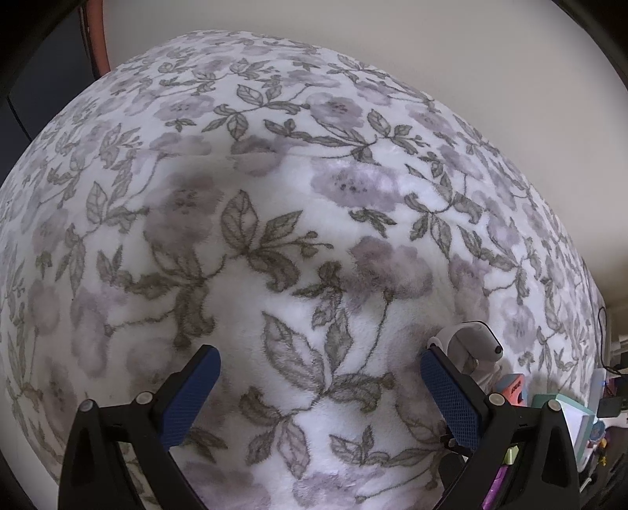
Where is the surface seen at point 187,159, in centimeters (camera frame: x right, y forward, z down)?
(-10.6, 15.8, -9.5)

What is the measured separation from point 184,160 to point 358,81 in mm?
250

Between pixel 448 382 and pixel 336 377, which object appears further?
pixel 336 377

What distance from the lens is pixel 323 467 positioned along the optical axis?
4.50 inches

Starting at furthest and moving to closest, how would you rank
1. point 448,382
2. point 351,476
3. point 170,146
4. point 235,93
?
point 235,93
point 170,146
point 351,476
point 448,382

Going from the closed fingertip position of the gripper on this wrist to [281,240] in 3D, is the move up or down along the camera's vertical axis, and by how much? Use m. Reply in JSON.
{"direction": "up", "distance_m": 0.058}

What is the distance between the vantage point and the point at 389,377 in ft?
0.46

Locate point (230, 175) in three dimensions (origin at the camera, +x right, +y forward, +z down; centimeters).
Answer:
(-6.5, 15.9, -7.4)

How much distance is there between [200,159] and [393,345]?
199 mm

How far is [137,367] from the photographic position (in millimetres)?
111

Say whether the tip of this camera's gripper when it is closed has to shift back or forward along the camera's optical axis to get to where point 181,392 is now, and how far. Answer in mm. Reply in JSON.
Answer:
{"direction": "back", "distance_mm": 60}

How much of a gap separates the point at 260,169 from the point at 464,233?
0.18 metres

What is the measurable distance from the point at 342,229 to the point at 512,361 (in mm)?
198

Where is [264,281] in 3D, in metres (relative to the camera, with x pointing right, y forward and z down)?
(-0.032, 0.144, 0.003)

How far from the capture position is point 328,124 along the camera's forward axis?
0.652 ft

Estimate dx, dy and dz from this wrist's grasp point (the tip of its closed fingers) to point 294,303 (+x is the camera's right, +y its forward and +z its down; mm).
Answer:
(-14, 12, -19)

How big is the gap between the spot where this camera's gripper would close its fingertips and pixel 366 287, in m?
0.05

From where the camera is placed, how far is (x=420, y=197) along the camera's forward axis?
18.5 centimetres

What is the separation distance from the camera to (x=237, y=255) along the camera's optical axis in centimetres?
14.5

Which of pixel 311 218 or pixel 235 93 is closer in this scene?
pixel 311 218

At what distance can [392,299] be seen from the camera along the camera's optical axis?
6.12 inches

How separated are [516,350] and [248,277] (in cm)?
24.3

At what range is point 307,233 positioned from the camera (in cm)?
15.8

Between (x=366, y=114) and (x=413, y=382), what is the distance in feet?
0.85

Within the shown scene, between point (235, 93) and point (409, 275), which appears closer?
point (409, 275)

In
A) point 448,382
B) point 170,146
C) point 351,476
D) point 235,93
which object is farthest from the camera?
point 235,93

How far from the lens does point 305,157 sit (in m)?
0.17
